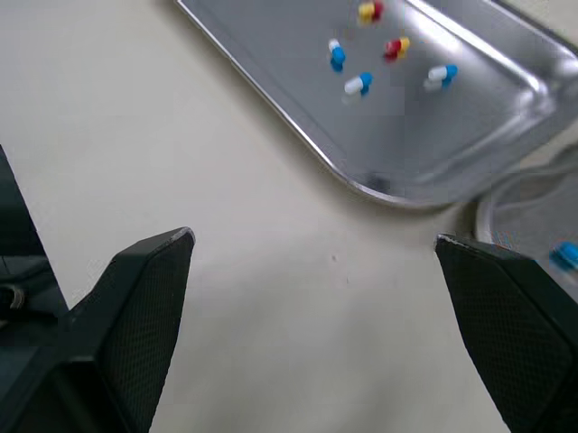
What is the direct line distance between pixel 315,378 and the tray near 424,162?
(A) 0.13 metres
(B) 0.06 metres

A

What is the direct line distance between pixel 328,223 and pixel 53,267?
(A) 0.04 metres
(B) 0.02 metres
(C) 0.07 metres
(D) 0.12 metres

D

What is the direct line distance between pixel 490,368 and pixel 323,231?
(A) 0.10 metres
(B) 0.05 metres

A

What is the direct line distance between pixel 544,203 and pixel 344,255?
(A) 0.36 metres
(B) 0.11 metres
(C) 0.06 metres
(D) 0.19 metres

B

Can you see whether the tray near 424,162 or pixel 323,231 is farther from the camera?
(A) the tray near 424,162
(B) pixel 323,231

A

pixel 344,255 further from lens than pixel 490,368
(A) Yes
(B) No

A

depth check: pixel 544,203 beyond pixel 315,378?
(A) Yes
(B) No

A

How far off is pixel 53,267 from whoever took this picture?
(A) 0.15 metres
(B) 0.08 metres

A

